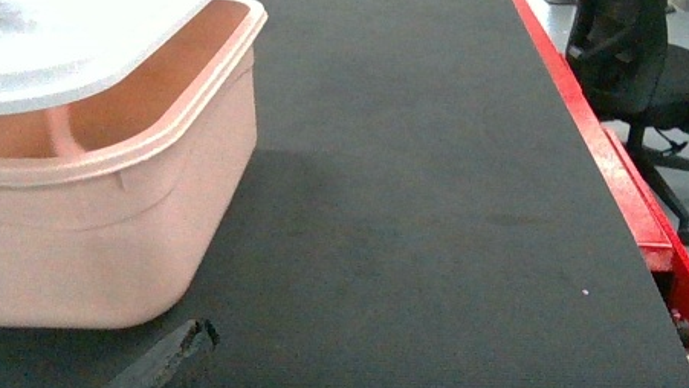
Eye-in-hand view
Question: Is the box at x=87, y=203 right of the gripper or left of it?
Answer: left

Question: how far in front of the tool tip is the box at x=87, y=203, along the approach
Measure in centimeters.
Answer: approximately 19.9 cm

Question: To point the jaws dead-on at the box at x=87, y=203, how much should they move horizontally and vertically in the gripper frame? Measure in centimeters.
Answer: 17.9 cm left and 9.5 cm down

